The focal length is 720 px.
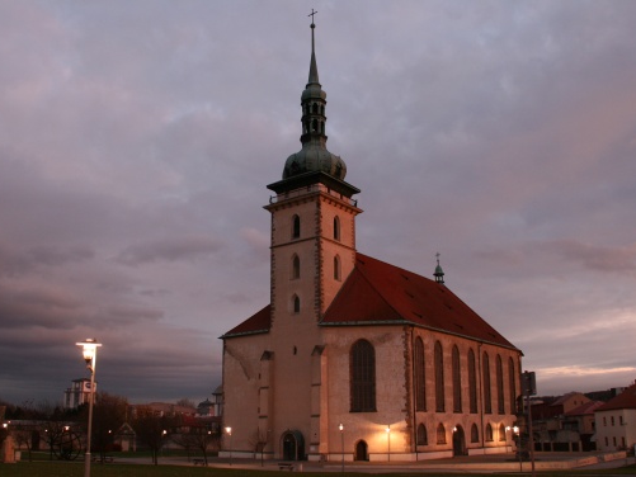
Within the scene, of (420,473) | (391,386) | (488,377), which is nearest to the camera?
(420,473)

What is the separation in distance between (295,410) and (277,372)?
351cm

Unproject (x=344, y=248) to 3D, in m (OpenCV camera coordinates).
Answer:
(2.26, 0.81, 61.74)

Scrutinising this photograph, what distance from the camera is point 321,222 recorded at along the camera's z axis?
5900cm

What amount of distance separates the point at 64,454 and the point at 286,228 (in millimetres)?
24642

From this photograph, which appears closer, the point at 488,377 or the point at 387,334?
the point at 387,334

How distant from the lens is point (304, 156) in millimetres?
60772

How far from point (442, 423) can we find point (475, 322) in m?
19.8

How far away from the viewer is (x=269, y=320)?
60.7 metres

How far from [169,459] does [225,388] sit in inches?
288

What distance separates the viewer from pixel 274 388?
57.4m

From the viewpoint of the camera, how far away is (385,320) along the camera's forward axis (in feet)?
181

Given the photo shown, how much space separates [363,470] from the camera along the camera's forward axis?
43085 mm

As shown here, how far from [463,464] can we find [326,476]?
13.5 metres

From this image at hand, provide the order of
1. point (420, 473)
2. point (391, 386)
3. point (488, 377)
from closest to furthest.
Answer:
point (420, 473)
point (391, 386)
point (488, 377)

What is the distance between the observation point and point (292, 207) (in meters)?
61.0

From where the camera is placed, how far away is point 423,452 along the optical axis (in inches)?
2124

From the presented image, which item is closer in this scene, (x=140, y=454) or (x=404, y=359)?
(x=404, y=359)

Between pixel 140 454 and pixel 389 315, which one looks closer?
pixel 389 315

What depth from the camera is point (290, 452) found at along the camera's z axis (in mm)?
55431

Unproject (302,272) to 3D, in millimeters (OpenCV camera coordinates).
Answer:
(-1238, 2732, 58769)

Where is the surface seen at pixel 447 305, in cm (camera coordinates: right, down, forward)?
(1316, 678, 7406)

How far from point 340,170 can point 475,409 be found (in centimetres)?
2491
